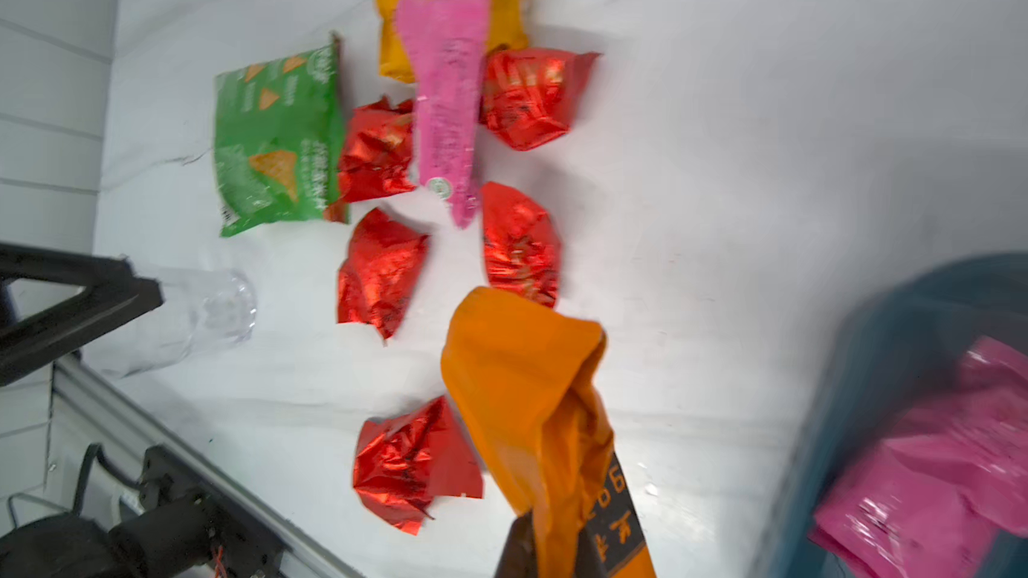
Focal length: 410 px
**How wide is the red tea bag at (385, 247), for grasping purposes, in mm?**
It measures about 58 millimetres.

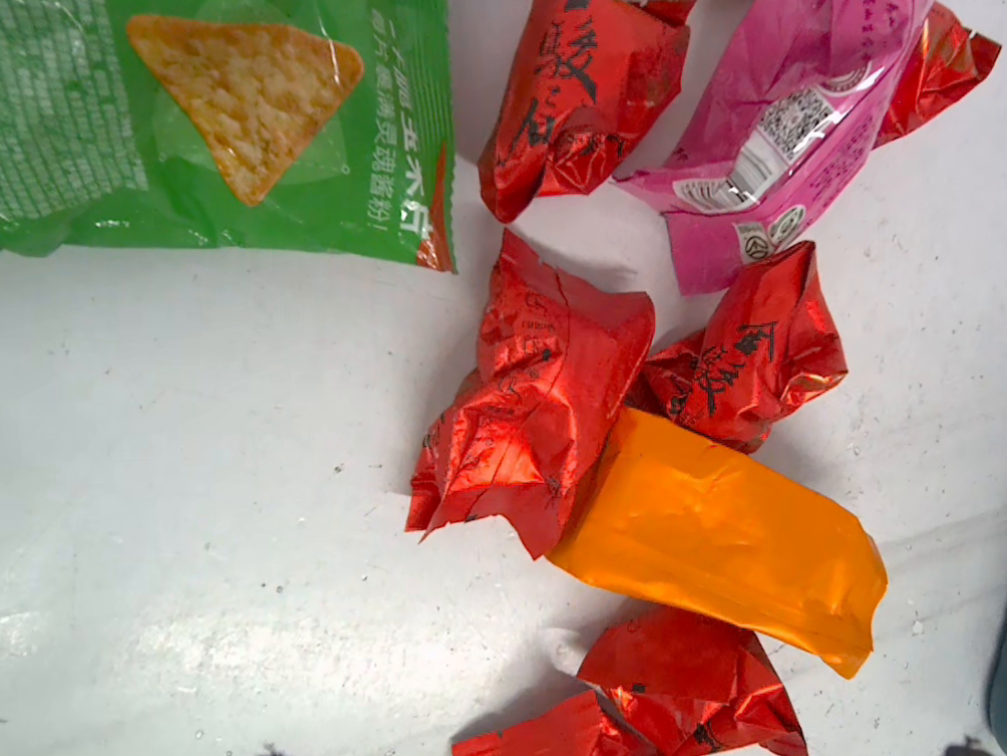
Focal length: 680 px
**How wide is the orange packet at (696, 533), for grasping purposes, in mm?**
It measures about 48 millimetres.

